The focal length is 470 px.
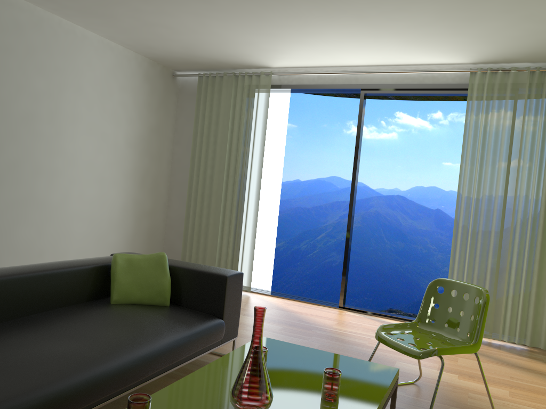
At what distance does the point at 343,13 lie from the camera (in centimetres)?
365

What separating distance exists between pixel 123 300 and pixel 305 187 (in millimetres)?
8572

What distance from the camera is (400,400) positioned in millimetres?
2900

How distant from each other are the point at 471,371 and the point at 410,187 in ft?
25.4

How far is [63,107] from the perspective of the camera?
14.9ft

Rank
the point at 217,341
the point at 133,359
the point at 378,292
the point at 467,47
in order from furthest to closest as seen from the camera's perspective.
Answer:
the point at 378,292, the point at 467,47, the point at 217,341, the point at 133,359

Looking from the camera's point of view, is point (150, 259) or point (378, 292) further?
point (378, 292)

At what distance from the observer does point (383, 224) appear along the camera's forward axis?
11.1 m

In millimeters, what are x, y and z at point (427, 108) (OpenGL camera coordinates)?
(3544, 2202, -10817)

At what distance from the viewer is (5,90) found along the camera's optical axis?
157 inches

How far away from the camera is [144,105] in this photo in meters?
5.58

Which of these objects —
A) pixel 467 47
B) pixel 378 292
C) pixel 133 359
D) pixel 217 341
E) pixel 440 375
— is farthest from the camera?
pixel 378 292

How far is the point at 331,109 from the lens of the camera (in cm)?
1136

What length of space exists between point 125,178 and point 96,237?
0.75 metres

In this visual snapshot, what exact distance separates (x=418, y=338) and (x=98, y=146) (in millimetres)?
3735

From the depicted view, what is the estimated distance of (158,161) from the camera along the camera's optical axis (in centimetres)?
591

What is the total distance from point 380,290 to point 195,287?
8587 mm

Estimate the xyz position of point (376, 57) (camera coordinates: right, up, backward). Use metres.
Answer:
(1.02, 1.45, -4.66)

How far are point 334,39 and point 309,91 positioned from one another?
1.28 m

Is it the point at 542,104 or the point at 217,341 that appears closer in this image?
the point at 217,341

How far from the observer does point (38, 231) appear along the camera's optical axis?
14.5 ft

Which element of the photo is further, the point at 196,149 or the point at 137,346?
the point at 196,149

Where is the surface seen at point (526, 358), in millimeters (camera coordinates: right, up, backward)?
(2170, -1319, -4055)
